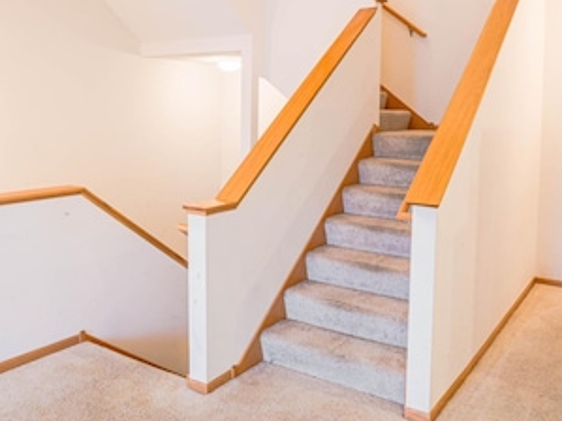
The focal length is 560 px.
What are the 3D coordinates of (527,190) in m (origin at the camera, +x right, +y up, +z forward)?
(1.81, 0.15, 4.04)

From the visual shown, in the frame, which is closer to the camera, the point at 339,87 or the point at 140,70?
the point at 339,87

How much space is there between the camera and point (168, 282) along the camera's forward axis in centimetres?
435

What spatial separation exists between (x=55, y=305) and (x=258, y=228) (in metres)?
1.34

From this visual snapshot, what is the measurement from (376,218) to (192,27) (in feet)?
8.10

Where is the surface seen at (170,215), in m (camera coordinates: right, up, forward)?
(-1.17, -0.03, 6.01)

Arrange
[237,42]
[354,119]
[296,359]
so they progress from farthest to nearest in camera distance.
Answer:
[237,42], [354,119], [296,359]

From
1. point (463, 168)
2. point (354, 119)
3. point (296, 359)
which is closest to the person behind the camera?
point (463, 168)

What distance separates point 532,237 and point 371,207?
1531mm

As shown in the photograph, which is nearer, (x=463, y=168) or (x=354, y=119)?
(x=463, y=168)

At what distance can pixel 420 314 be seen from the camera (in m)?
2.59

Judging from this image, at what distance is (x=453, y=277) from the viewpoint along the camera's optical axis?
2761mm

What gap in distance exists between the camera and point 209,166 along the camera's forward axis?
20.9ft

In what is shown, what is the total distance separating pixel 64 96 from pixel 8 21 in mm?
759

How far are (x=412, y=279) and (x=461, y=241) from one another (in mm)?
409

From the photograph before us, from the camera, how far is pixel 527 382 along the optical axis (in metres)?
3.07

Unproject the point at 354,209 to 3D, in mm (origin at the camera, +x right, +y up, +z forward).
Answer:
(514, 19, 3874)

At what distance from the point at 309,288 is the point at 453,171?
4.22 feet

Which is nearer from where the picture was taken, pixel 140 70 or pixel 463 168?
pixel 463 168

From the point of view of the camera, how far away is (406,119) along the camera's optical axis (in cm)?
474

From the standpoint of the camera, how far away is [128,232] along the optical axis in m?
3.92

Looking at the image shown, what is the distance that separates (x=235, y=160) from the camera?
6.39m

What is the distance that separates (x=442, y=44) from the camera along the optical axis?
480 centimetres
